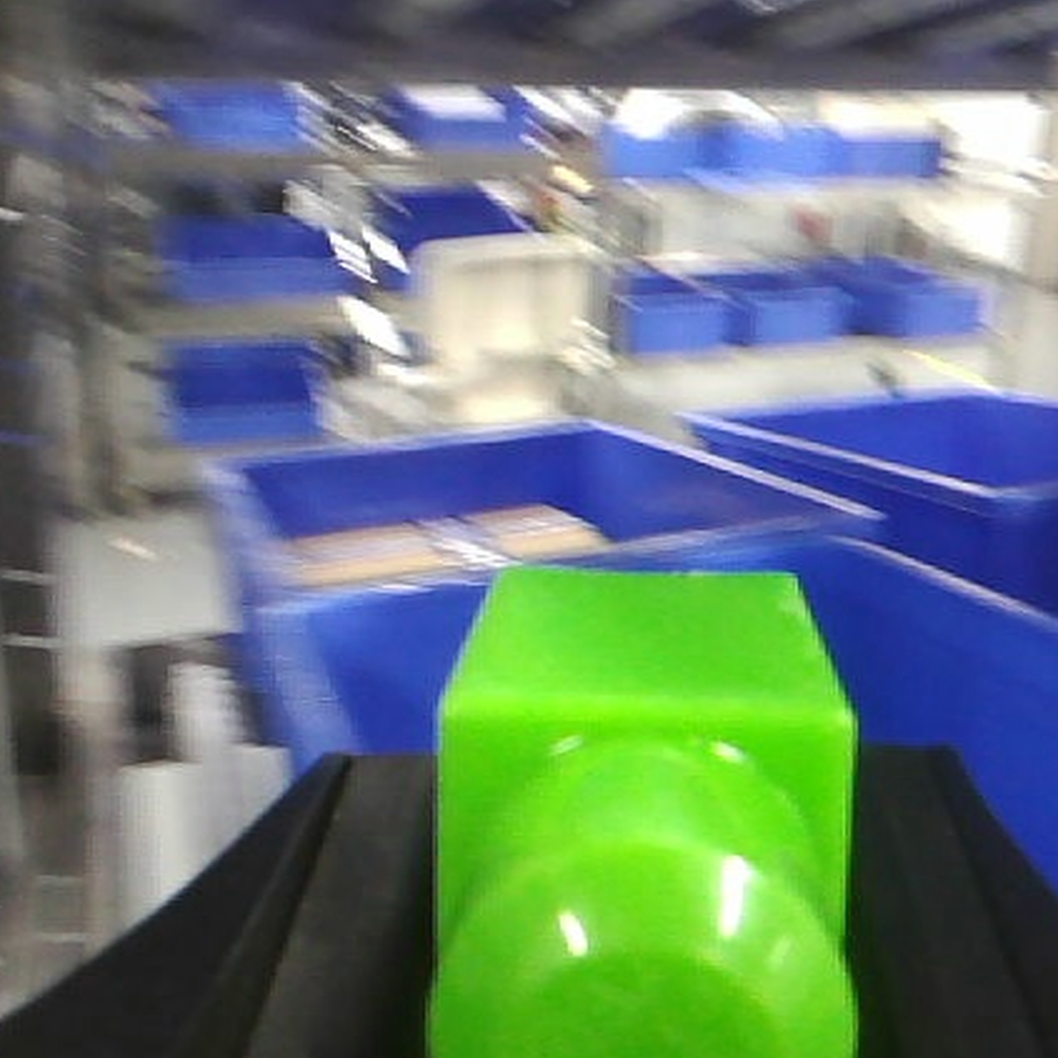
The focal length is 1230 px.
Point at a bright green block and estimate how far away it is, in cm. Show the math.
Pixel: (646, 761)
Edges: (438, 851), (846, 851)
Apparent size = 846 - 438 = 408 px
True size ≈ 3.2 cm
Depth = focal length × true size / apparent size = 1230 × 3.2 / 408 = 9.6 cm
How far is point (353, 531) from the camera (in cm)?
106.7
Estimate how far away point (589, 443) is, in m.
1.115
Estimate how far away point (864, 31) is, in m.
1.075
